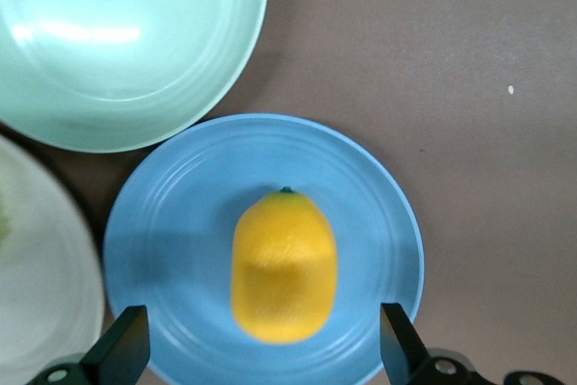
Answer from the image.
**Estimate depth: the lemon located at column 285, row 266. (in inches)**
I'd estimate 8.2in.

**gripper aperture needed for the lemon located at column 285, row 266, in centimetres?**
5.8cm or so.

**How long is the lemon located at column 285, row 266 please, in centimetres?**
Estimated 8.6cm.

